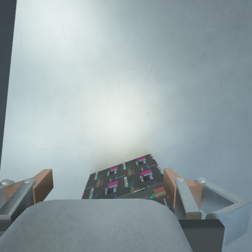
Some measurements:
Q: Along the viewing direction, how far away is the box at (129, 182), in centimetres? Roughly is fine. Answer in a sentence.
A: From the lens, the box at (129, 182) is about 21 centimetres away.
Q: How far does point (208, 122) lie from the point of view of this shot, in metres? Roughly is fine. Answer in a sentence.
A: Point (208, 122) is at a depth of 0.28 metres.
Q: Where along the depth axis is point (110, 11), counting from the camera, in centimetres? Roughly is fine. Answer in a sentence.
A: Point (110, 11) appears at a camera distance of 24 centimetres.
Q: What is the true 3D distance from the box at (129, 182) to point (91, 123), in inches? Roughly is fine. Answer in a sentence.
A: Measured point to point, the box at (129, 182) and point (91, 123) are 5 inches apart.
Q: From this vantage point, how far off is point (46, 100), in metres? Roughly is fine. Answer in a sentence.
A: Relative to the camera, point (46, 100) sits at a depth of 0.25 metres.
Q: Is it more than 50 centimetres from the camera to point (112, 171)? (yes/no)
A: no
